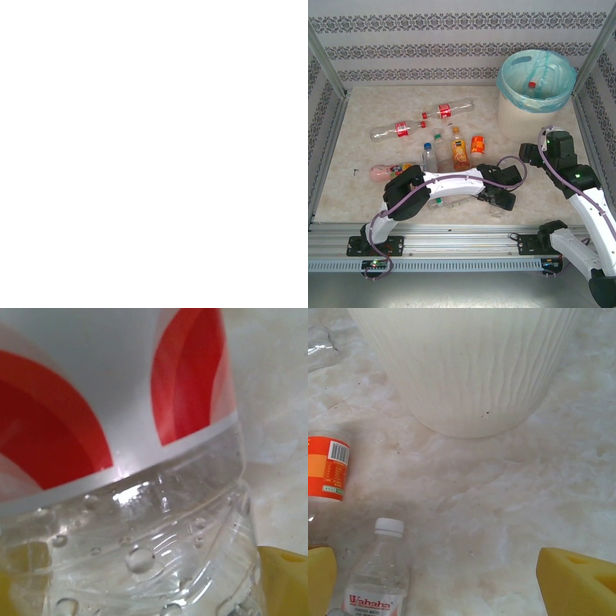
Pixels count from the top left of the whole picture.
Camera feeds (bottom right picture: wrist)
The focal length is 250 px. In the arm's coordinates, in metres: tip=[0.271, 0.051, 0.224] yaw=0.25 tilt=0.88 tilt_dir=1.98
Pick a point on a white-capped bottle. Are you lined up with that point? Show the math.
White-capped bottle: pixel (377, 577)
Spot straight below the gripper: (471, 570)
Error right in the picture: about -0.103 m
Error up in the picture: about -0.008 m
Picture right, in the arm's axes = (cos(yaw), sin(yaw)) = (cos(0.25), sin(0.25)) = (0.969, 0.247)
Picture up, in the arm's axes = (-sin(yaw), cos(yaw)) = (-0.247, 0.969)
Move = error right * picture right + error up * picture up = -0.103 * (0.969, 0.247) + (-0.008) * (-0.247, 0.969) = (-0.098, -0.033) m
Target = tip + move = (0.271, 0.051) + (-0.098, -0.033) = (0.173, 0.018) m
Distance to move = sqrt((-0.098)^2 + (-0.033)^2) = 0.103 m
Lined up (within 0.02 m)? 0.103 >= 0.02, so no
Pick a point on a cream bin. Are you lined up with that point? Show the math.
Cream bin: pixel (467, 366)
Spot straight below the gripper: (471, 570)
Error right in the picture: about 0.015 m
Error up in the picture: about 0.152 m
Picture right, in the arm's axes = (cos(yaw), sin(yaw)) = (cos(0.25), sin(0.25)) = (0.969, 0.247)
Picture up, in the arm's axes = (-sin(yaw), cos(yaw)) = (-0.247, 0.969)
Move = error right * picture right + error up * picture up = 0.015 * (0.969, 0.247) + 0.152 * (-0.247, 0.969) = (-0.023, 0.151) m
Target = tip + move = (0.271, 0.051) + (-0.023, 0.151) = (0.248, 0.202) m
Distance to move = sqrt((-0.023)^2 + 0.151^2) = 0.153 m
Lined up (within 0.02 m)? 0.153 >= 0.02, so no
